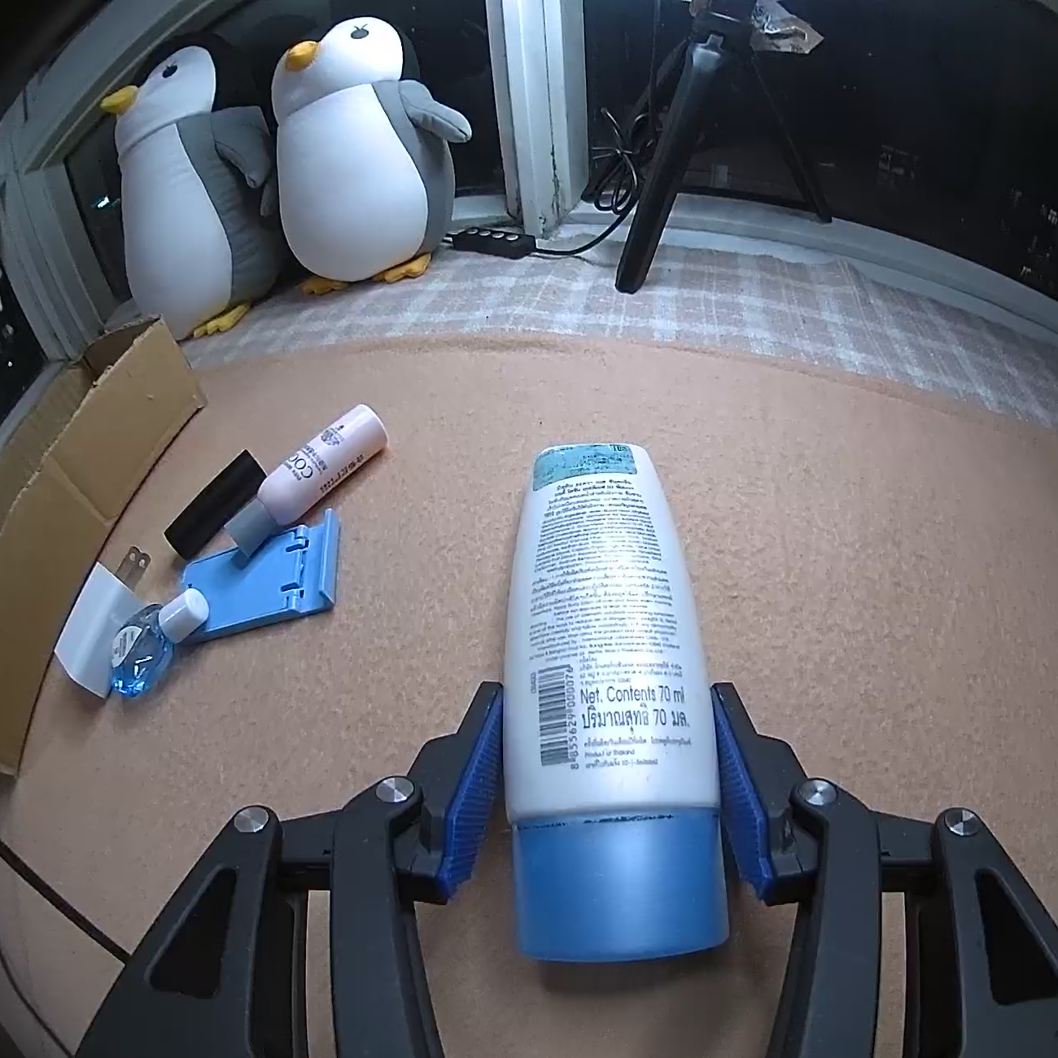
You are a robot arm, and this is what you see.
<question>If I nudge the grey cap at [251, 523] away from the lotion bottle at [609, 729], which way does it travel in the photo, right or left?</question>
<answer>Left</answer>
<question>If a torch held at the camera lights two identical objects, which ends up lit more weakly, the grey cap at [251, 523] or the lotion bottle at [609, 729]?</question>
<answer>The grey cap</answer>
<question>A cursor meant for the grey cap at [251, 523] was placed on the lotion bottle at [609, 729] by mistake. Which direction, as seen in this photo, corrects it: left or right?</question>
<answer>Left</answer>
